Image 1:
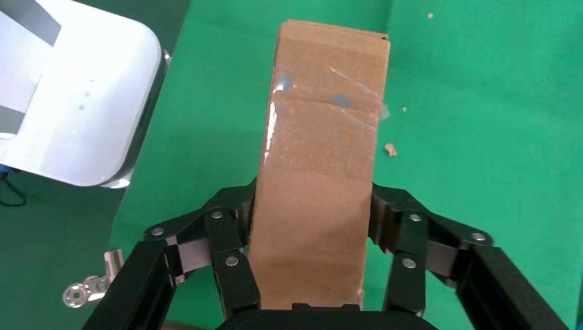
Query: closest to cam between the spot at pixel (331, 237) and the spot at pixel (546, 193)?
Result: The spot at pixel (331, 237)
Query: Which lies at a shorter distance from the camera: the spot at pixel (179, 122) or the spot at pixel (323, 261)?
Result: The spot at pixel (323, 261)
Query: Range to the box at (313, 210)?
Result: 0.130 meters
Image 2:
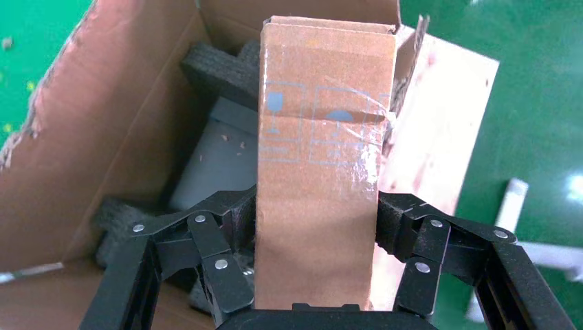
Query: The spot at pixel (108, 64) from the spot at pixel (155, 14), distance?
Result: 0.093 meters
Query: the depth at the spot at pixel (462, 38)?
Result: 0.546 meters
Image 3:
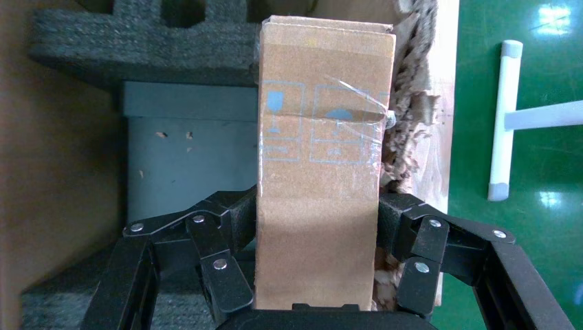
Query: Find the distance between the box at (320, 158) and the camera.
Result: 0.123 meters
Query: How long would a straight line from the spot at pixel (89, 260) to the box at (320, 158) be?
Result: 0.357 meters
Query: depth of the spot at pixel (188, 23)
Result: 0.331 meters
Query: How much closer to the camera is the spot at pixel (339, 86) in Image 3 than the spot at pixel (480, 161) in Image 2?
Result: 0.401 meters
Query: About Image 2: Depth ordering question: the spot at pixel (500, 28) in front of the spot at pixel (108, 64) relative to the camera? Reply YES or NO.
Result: NO
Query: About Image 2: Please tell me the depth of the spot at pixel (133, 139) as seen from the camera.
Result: 0.416 meters
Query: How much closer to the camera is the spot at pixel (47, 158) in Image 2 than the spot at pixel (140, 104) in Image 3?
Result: 0.074 meters
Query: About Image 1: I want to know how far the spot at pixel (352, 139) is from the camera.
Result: 0.130 meters
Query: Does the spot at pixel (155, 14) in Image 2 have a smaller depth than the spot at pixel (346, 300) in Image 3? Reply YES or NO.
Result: NO
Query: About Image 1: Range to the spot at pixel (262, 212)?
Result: 0.130 meters
